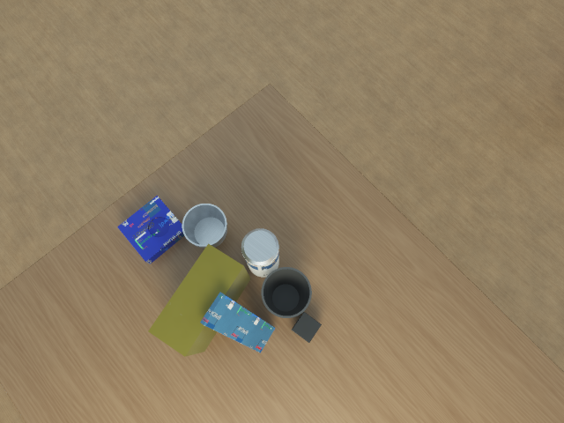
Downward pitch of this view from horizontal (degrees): 73
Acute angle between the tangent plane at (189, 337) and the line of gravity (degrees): 90
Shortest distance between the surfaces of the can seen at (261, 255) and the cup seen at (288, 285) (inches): 0.3
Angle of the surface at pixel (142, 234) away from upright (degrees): 90
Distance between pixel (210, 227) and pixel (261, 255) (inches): 6.9
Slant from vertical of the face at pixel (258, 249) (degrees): 90
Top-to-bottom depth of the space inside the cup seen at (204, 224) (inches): 2.0
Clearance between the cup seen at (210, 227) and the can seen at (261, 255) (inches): 1.8
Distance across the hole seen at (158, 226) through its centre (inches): 1.4
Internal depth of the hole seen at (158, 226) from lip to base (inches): 0.2
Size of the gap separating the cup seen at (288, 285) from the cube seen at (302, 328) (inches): 0.3
